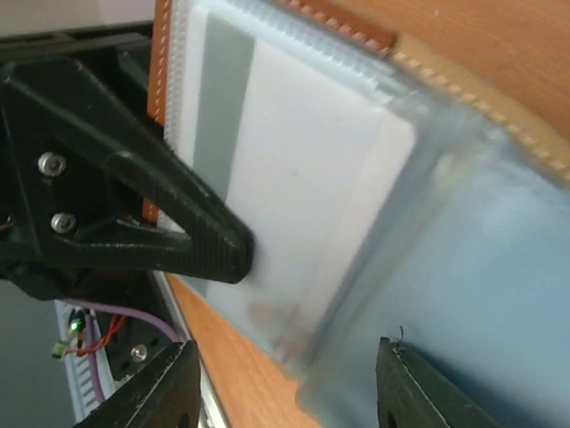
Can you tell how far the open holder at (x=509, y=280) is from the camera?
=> 7.2 cm
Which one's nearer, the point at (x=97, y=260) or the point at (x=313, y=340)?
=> the point at (x=313, y=340)
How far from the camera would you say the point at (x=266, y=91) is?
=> 8.2 cm
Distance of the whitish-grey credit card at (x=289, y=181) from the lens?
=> 9.0 cm
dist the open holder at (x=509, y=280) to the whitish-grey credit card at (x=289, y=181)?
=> 4.4 cm
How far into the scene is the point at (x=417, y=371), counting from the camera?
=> 7.5 cm
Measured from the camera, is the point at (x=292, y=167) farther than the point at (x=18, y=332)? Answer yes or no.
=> no
